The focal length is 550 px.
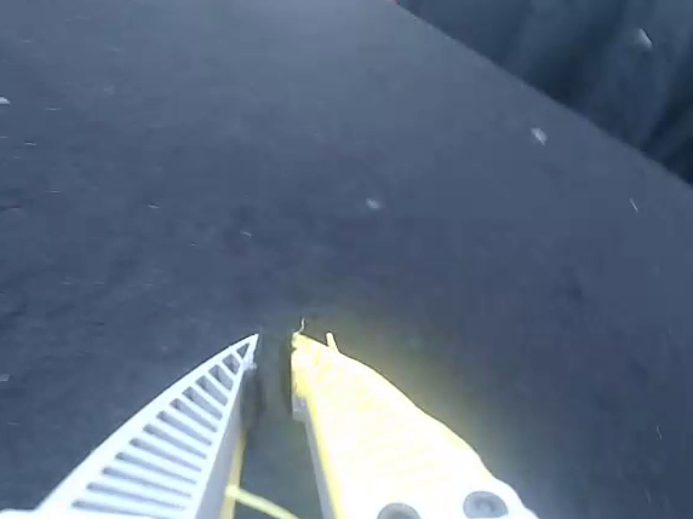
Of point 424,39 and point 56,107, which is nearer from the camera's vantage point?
point 56,107

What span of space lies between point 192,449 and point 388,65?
12.93 inches

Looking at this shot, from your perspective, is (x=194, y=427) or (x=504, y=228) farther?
(x=504, y=228)

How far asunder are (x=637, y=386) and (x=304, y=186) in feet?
0.59

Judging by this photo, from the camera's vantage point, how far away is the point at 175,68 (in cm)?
30.8

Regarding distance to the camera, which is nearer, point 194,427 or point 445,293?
point 194,427

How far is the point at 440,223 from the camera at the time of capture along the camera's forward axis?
284mm

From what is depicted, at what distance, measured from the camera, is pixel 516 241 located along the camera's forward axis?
291mm

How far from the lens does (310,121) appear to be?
1.016 feet

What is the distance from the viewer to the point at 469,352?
24.0 cm

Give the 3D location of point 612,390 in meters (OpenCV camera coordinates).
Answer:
(0.116, 0.057, 0.249)

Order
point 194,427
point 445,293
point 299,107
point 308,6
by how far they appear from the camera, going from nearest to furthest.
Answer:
point 194,427, point 445,293, point 299,107, point 308,6

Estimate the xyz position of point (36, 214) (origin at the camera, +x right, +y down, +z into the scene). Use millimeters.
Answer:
(-129, -19, 225)

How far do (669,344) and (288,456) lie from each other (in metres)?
0.20

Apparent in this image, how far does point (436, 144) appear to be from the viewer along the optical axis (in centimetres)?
32.8

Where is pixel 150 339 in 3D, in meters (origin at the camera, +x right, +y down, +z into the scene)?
(-0.073, 0.030, 0.205)

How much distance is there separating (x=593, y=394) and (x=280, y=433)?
5.48 inches

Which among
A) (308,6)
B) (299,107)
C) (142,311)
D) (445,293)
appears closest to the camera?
(142,311)

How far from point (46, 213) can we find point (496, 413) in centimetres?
20.2

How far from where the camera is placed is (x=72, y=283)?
21.0cm

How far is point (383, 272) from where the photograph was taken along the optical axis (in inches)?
9.96

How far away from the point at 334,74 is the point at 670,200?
226mm

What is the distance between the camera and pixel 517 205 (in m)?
0.31
